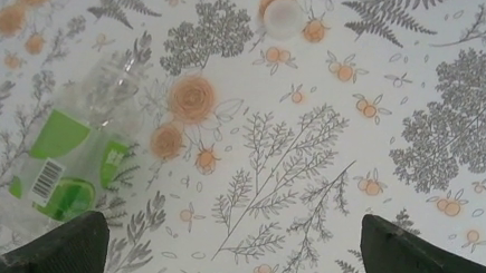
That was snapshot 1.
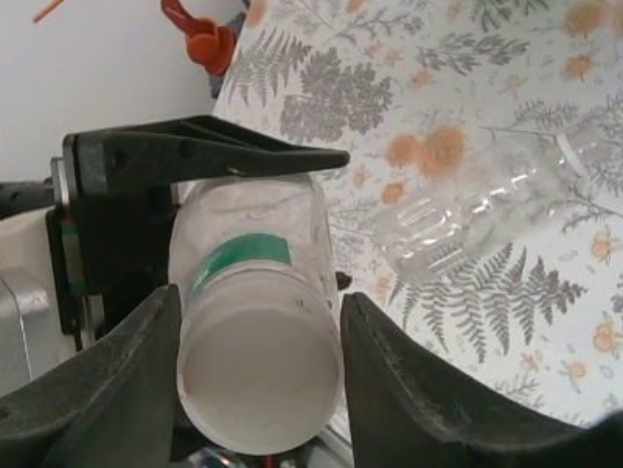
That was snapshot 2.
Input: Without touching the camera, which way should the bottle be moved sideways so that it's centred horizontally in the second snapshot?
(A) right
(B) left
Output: B
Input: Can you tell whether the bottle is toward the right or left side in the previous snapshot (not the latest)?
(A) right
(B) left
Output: B
